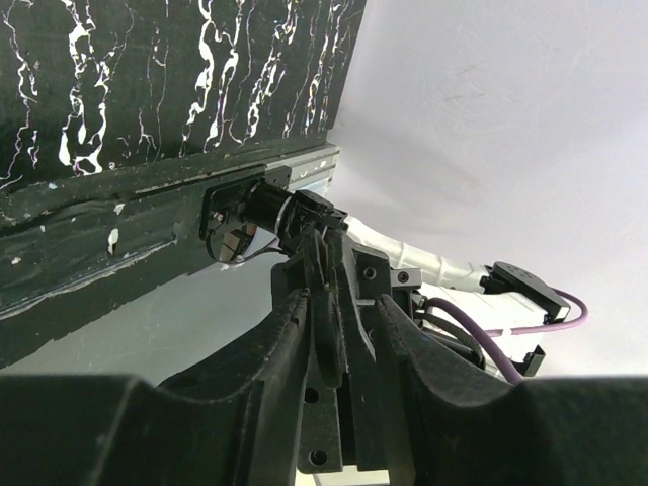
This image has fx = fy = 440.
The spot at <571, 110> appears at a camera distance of 65.3cm.
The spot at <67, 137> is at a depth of 33.7cm.
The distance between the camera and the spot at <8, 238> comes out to 33.2cm.
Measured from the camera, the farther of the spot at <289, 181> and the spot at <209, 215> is the spot at <289, 181>.
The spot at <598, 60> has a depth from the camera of 62.0cm.
